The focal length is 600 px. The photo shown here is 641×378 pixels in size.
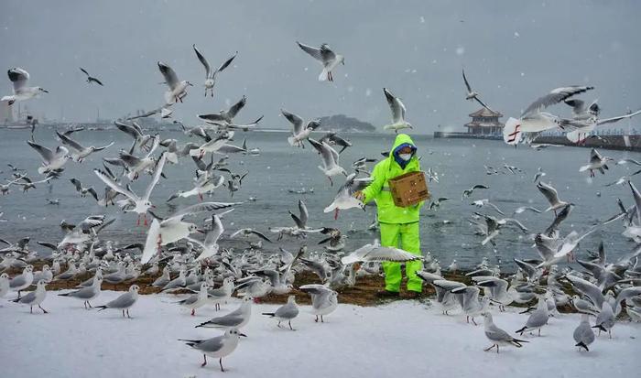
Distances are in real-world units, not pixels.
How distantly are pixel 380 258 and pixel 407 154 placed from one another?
2.01 metres

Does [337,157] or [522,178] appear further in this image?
[522,178]

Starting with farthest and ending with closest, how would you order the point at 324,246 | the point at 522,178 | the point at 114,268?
the point at 522,178 → the point at 324,246 → the point at 114,268

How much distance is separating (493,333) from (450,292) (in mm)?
1315

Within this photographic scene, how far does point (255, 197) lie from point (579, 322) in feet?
68.7

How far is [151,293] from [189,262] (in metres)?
2.15

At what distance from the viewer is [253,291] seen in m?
7.20

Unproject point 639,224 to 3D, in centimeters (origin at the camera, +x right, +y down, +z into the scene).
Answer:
(448, 50, 843)

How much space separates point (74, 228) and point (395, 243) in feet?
23.9

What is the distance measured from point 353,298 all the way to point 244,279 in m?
1.44

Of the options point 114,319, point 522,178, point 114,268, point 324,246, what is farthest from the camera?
point 522,178

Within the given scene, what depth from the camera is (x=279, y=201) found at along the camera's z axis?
2548cm

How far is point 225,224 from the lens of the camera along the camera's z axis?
18.8 meters

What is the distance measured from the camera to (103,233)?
16.5 meters

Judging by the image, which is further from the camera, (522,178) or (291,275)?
(522,178)

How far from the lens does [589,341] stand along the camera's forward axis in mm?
5598

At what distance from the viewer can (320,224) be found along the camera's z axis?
18859 millimetres

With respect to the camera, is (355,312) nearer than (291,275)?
Yes

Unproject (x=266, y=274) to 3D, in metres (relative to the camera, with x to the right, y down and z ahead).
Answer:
(-0.69, 1.07, 7.57)

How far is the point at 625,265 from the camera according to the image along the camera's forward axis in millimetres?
8539

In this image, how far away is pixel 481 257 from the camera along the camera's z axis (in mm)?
13812

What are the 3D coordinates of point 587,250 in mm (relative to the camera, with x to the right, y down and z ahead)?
(6130, 1409, 13797)

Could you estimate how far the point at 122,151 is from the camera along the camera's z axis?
971cm
